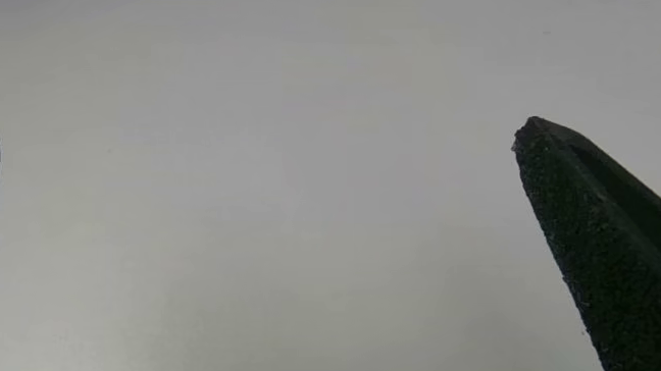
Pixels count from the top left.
[INFO] distance from camera to the spot at pixel 63,285: 25.6 cm
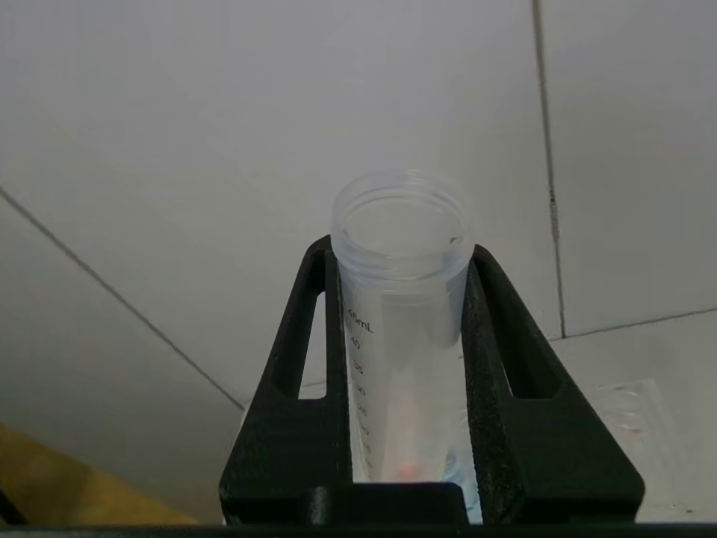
[INFO] distance from camera to the spot at pixel 31,275: 47.3 cm
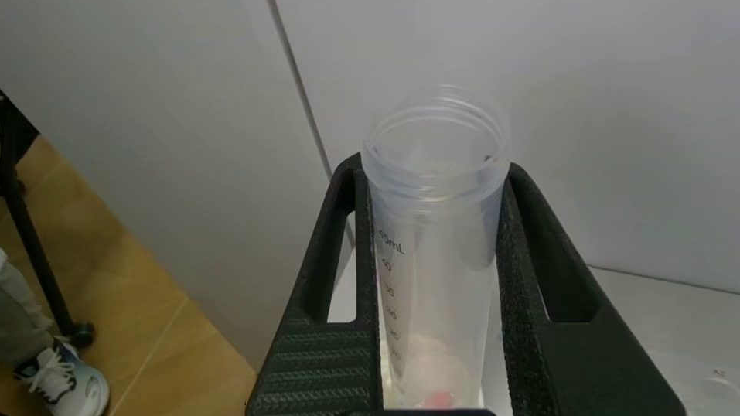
[INFO] distance from camera to the spot at pixel 530,135: 32.6 cm
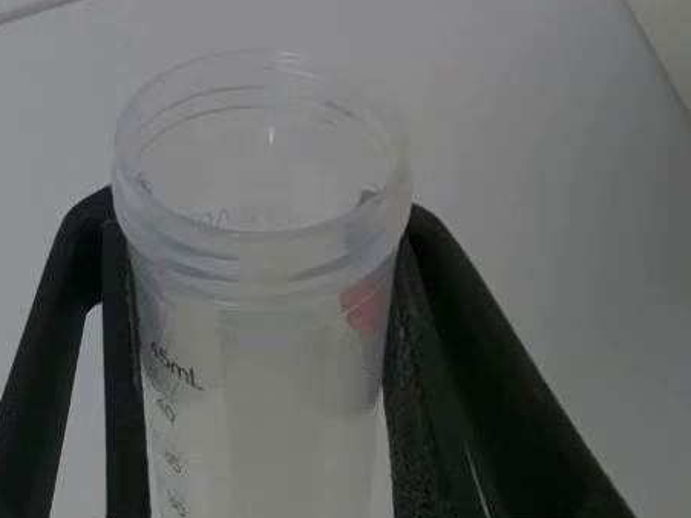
[INFO] distance from camera to the spot at pixel 569,40: 39.3 cm
